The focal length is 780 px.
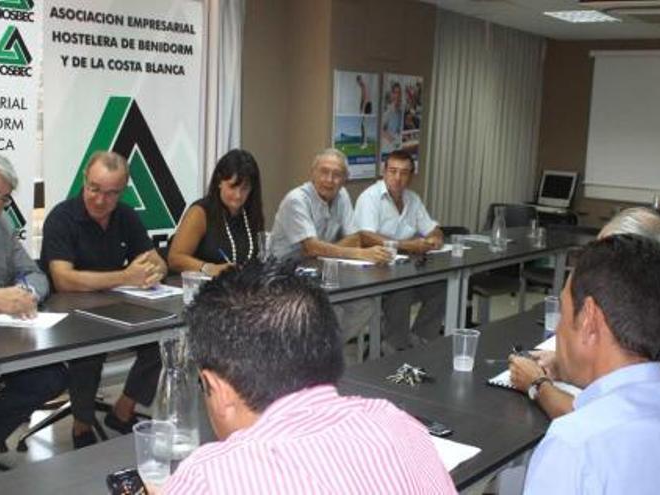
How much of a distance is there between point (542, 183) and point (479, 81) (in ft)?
6.06

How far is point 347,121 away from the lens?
5876 mm

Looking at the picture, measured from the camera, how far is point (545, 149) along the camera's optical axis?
906 centimetres

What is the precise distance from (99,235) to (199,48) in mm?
2138

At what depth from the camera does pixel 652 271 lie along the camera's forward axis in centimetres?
137

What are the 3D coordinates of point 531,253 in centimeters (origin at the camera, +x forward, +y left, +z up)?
(499, -129, -4)

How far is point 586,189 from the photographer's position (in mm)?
8827

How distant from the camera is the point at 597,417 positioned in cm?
123

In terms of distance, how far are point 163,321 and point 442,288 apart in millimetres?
2545

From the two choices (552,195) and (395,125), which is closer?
(395,125)

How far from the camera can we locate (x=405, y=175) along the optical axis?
4.84 metres

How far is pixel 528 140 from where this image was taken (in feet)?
29.1

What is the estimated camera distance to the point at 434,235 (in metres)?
4.86

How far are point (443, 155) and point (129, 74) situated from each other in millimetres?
3455

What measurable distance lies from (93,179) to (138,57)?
5.87ft

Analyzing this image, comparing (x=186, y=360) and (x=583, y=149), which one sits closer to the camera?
(x=186, y=360)

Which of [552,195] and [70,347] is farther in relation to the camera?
[552,195]

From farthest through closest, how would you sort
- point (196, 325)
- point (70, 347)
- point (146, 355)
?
point (146, 355)
point (70, 347)
point (196, 325)

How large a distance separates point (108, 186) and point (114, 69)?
65.2 inches

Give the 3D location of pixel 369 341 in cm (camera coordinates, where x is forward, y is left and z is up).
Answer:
(468, -24, -57)

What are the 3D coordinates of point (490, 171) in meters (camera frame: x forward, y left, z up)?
(8.13, -1.68, 0.79)

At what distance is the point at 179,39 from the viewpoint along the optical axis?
4.95m

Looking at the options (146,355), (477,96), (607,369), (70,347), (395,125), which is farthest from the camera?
(477,96)
